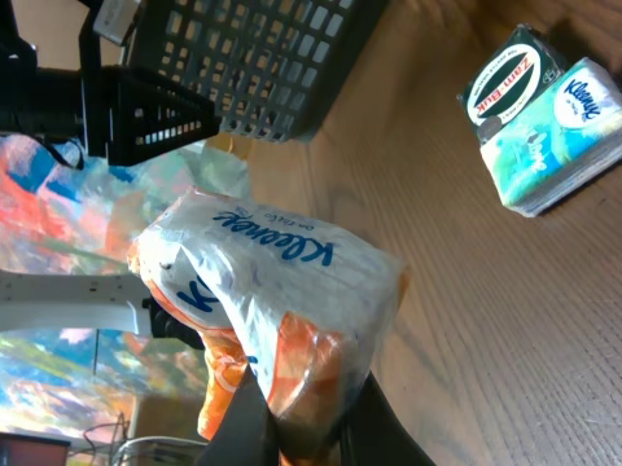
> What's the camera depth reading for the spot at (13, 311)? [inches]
17.6
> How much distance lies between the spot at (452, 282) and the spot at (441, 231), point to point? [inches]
1.8
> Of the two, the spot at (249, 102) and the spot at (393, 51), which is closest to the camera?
spot at (393, 51)
